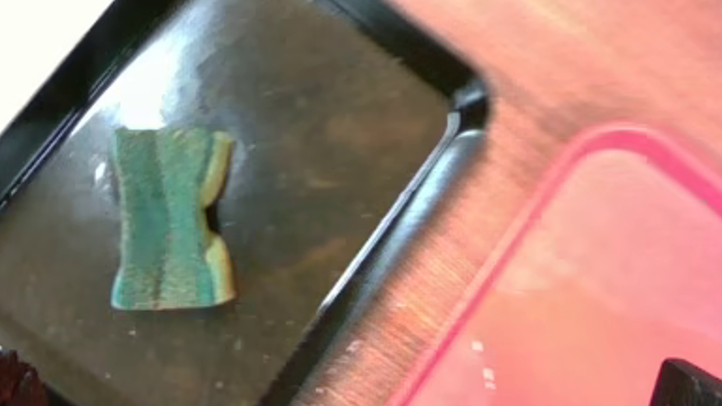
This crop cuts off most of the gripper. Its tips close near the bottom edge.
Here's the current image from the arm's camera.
[request] sideways offset the black tray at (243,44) vs gripper
A rough figure will do.
[reply] Left: 6 centimeters
[request] need to line the fingers up with the green sponge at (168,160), which way, left or right?
[reply] Left
